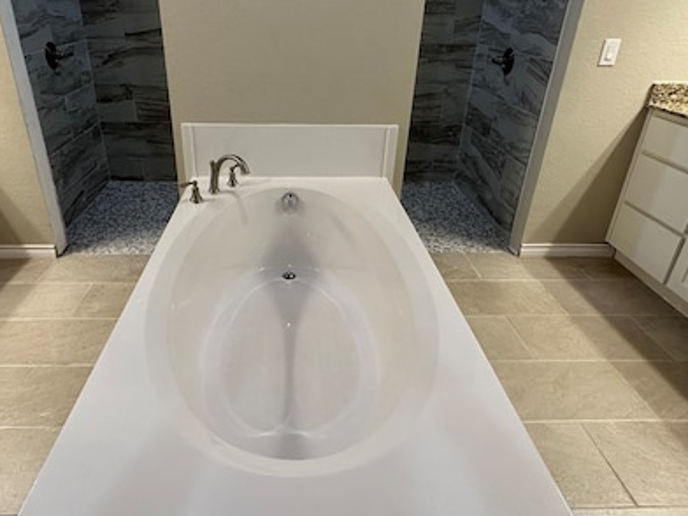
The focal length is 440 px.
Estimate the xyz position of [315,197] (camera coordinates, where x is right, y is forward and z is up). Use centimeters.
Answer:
(-14, 191, 27)

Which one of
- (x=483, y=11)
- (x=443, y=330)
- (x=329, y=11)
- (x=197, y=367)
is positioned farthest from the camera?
(x=483, y=11)

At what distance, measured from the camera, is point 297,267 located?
203 centimetres

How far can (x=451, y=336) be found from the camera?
1.14 meters

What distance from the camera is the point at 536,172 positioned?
2.35 metres

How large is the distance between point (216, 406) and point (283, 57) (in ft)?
4.63

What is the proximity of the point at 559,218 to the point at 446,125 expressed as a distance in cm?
116

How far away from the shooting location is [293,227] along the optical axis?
197 centimetres

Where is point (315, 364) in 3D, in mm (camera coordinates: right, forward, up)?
(-120, 1661, -377)

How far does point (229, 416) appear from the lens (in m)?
1.42

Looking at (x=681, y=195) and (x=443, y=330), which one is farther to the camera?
(x=681, y=195)

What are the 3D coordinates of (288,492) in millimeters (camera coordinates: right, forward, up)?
(-103, 798, -394)

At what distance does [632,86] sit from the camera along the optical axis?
84.1 inches

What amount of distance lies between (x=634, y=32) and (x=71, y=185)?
10.1 ft

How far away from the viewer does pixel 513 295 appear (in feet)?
7.39

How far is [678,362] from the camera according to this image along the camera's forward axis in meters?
1.95

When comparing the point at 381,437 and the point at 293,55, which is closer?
the point at 381,437

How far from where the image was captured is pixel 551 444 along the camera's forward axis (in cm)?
158

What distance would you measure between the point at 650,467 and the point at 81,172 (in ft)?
10.3

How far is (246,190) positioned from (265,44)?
636mm

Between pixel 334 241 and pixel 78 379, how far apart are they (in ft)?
3.69

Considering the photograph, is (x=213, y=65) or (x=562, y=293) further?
(x=562, y=293)

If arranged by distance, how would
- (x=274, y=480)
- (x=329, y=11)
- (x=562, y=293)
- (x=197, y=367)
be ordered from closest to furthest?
(x=274, y=480)
(x=197, y=367)
(x=329, y=11)
(x=562, y=293)
